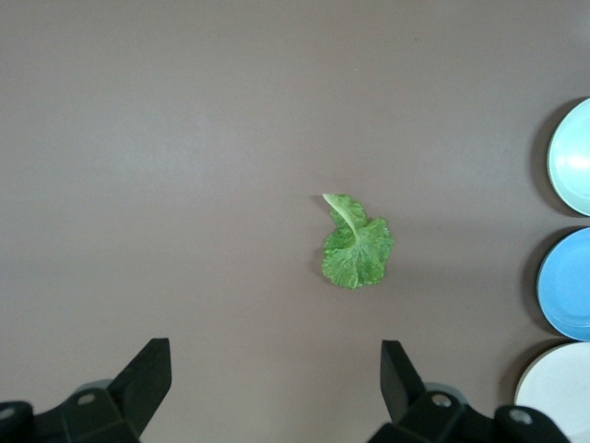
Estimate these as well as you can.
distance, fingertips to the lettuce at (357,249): 43 cm
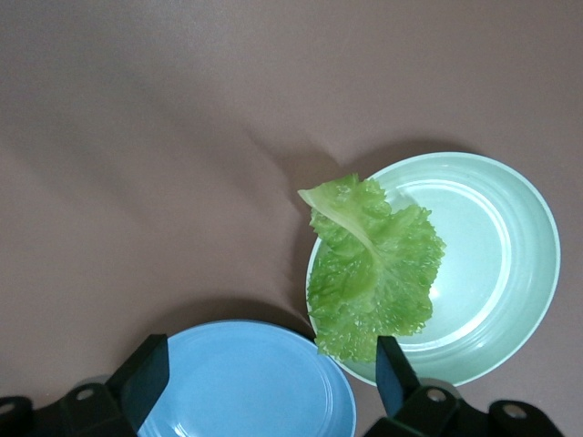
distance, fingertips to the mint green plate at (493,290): 22 cm
